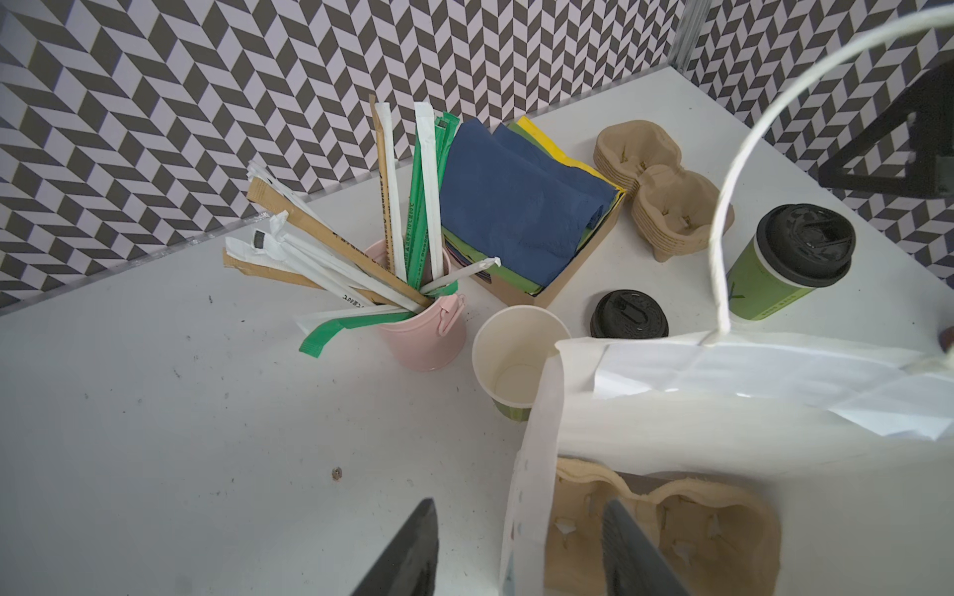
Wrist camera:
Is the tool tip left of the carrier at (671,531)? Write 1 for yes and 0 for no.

1

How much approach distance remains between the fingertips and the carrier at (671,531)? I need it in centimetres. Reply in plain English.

Along the gripper's pointing direction, the carrier at (671,531) lies ahead of the fingertips by 12.0 centimetres.

